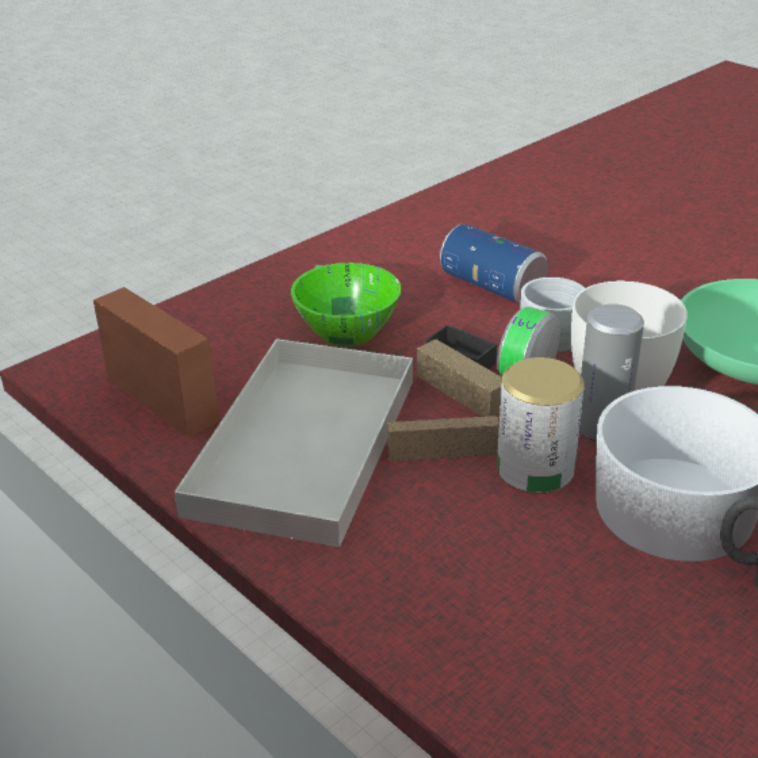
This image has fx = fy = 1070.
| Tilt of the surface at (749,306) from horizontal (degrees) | 43 deg |
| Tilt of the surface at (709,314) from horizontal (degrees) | 41 deg |
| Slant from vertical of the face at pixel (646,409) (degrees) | 4 deg |
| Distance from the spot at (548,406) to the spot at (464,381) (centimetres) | 17cm |
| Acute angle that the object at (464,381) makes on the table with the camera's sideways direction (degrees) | 49 deg |
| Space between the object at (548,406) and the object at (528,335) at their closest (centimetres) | 7cm |
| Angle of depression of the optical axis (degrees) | 35 deg |
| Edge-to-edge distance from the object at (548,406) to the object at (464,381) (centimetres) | 5cm |
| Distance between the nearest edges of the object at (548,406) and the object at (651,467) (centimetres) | 2cm |
